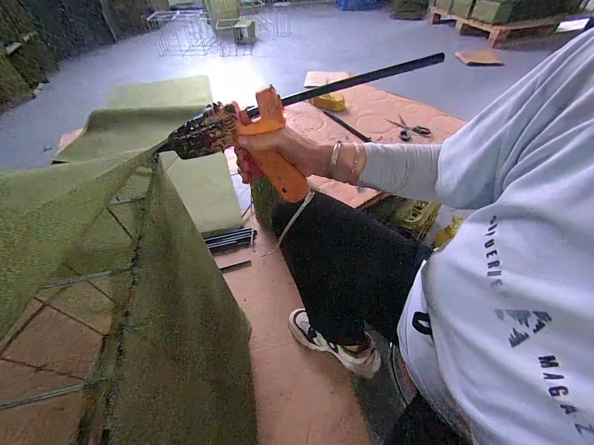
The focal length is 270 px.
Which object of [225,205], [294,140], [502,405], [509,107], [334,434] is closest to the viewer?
[502,405]

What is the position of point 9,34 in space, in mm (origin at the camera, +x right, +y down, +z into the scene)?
(-1934, -1266, 1806)

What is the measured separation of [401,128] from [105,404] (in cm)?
101.1

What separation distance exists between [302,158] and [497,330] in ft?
0.944

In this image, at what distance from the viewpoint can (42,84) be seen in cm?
201.5

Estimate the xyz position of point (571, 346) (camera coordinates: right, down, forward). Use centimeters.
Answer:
(19.1, 8.6, 18.7)

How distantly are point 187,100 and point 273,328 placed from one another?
155.5cm

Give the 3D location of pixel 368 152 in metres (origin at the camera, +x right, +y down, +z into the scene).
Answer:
(0.106, -0.104, 0.395)

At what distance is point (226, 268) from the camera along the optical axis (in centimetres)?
89.2

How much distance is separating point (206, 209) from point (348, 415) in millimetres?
791

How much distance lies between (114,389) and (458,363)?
26.69 inches

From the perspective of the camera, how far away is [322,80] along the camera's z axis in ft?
6.408

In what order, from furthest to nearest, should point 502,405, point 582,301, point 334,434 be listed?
point 334,434
point 502,405
point 582,301

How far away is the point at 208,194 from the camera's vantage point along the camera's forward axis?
104.5cm

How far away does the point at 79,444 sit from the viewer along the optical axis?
1.593ft

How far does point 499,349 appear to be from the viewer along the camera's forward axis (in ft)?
0.756

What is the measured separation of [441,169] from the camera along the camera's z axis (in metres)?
0.367

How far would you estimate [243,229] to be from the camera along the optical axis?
39.47 inches

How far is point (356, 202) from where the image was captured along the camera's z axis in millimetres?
618

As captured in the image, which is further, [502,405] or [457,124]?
[457,124]

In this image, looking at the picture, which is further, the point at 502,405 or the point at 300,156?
the point at 300,156

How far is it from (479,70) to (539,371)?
96.95 inches
